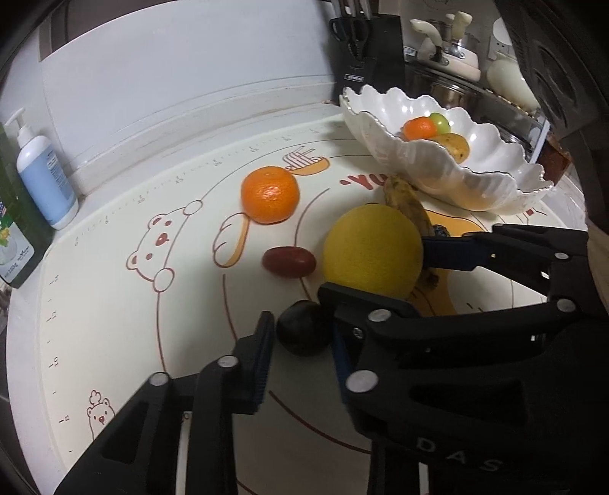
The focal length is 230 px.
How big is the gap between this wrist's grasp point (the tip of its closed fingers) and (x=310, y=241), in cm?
6.1

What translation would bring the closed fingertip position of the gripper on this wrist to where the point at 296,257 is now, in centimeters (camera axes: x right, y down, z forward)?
(-0.3, -3.5, 1.1)

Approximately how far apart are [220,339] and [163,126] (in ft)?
1.064

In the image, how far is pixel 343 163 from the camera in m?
0.242

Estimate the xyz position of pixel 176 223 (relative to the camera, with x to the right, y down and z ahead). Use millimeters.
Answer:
(-109, -31, 183)

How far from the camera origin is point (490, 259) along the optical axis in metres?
0.093

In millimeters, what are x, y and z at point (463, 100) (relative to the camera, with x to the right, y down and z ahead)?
(381, -374, 358)

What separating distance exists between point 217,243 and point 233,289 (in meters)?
0.044

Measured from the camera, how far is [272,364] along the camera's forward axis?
0.378 ft

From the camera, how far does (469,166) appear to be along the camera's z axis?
259 millimetres

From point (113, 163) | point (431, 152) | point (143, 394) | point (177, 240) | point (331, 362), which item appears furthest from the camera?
point (113, 163)

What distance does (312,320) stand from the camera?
0.108 m

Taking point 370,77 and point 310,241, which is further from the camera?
point 370,77

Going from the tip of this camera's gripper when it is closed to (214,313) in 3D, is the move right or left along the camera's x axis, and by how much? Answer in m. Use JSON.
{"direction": "left", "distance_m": 0.053}

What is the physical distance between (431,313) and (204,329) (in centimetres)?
14.1

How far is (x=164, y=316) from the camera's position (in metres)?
0.130

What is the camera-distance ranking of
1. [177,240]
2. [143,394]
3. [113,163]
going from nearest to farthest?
[143,394]
[177,240]
[113,163]

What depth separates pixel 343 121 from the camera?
335mm

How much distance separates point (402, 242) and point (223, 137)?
30.2cm

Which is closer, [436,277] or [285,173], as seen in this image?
[436,277]

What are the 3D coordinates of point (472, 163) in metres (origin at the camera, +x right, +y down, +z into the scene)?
(0.257, -0.144, 0.262)

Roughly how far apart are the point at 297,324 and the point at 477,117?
687 mm

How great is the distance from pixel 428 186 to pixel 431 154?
4.1 centimetres

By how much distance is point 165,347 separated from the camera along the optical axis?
0.117m

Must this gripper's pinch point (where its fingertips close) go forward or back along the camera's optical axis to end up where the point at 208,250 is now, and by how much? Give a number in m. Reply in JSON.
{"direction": "forward", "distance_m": 0.033}

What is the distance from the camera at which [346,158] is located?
0.249 m
